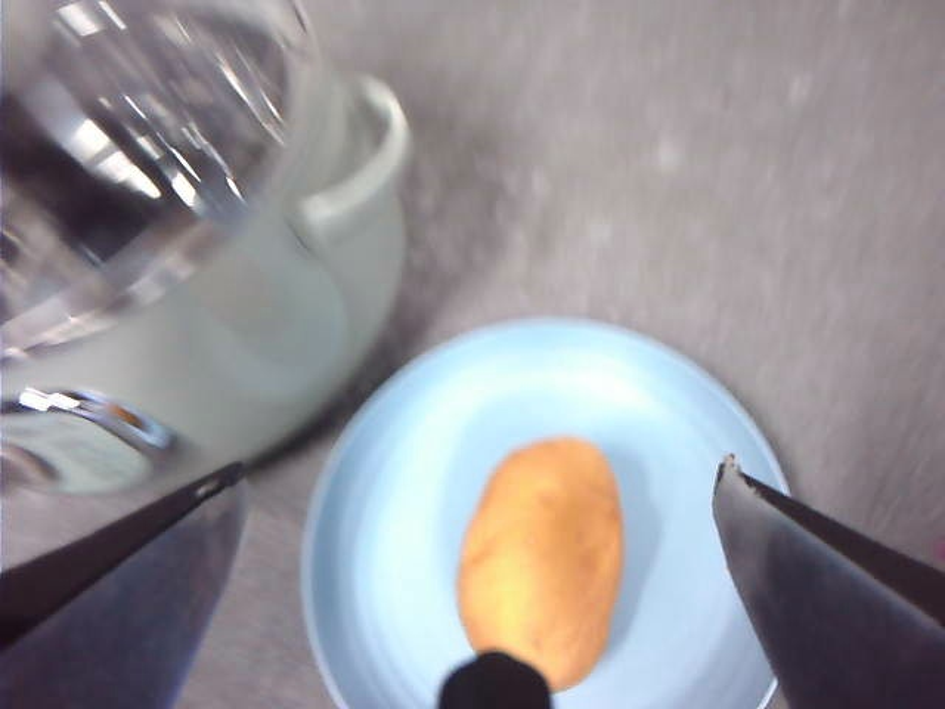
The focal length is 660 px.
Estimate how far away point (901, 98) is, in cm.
38.0
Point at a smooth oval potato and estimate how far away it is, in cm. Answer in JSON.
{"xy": [542, 547], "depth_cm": 23.5}
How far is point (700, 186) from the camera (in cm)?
37.8
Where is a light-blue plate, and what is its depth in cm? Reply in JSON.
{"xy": [394, 498], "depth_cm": 31.4}
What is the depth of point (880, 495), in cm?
27.9
